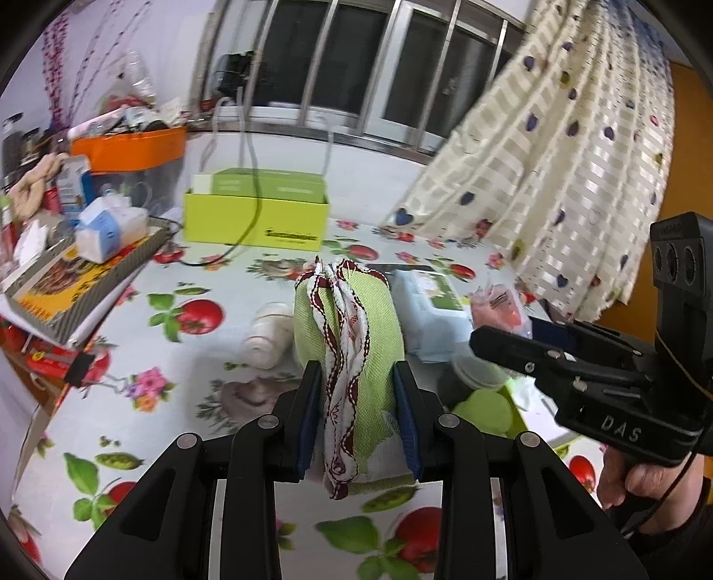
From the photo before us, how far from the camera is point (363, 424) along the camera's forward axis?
0.313 ft

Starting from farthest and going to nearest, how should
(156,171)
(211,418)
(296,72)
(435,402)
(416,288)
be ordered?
(296,72)
(156,171)
(416,288)
(211,418)
(435,402)

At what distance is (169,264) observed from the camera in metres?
0.373

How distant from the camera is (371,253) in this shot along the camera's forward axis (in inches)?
22.34

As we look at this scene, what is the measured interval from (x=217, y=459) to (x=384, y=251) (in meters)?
0.560

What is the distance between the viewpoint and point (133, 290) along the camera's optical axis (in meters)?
0.303

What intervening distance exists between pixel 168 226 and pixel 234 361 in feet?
1.137

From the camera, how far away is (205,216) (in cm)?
42.4

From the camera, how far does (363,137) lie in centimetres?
57.2

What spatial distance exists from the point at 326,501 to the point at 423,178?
655 millimetres

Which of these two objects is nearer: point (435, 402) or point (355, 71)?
point (435, 402)

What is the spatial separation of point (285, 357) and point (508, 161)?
63.8cm

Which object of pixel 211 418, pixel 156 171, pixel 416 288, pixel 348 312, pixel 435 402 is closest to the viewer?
pixel 435 402

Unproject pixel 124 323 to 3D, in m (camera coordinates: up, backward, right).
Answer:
(-0.030, -0.258, -0.293)

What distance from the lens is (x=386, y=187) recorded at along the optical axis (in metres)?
0.632

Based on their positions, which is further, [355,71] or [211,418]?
[355,71]

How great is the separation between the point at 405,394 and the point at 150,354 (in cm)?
28.9

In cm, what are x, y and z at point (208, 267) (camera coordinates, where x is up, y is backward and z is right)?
(5.1, -39.4, -23.3)

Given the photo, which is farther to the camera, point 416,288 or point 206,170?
point 206,170

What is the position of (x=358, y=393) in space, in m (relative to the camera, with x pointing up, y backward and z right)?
(-0.035, -0.099, 0.002)

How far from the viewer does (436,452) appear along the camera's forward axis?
0.068 metres

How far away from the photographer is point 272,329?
0.265 m

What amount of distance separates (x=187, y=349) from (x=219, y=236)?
26.3cm
